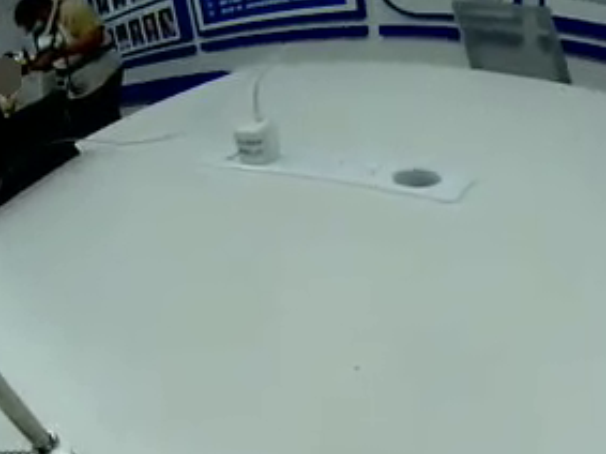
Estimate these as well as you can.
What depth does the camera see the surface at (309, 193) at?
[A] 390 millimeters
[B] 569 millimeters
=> A
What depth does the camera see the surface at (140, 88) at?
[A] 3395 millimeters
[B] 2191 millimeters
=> A
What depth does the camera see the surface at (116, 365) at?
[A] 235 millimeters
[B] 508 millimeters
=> A
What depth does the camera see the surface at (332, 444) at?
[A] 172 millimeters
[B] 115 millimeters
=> A
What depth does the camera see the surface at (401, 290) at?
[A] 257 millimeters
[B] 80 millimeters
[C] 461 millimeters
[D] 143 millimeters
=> A
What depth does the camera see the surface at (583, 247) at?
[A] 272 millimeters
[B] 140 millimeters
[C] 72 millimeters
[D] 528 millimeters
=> A
